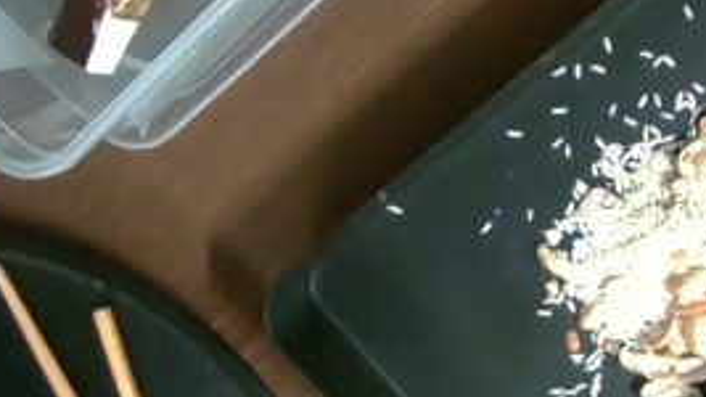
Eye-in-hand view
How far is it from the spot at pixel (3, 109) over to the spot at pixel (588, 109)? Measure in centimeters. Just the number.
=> 22.2
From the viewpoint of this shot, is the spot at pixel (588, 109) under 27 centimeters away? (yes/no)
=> no
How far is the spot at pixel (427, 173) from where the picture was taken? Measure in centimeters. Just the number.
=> 37.9
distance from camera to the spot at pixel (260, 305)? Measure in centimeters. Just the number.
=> 40.7
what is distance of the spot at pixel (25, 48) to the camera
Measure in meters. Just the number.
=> 0.359
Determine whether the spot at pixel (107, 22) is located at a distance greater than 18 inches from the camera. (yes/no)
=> no
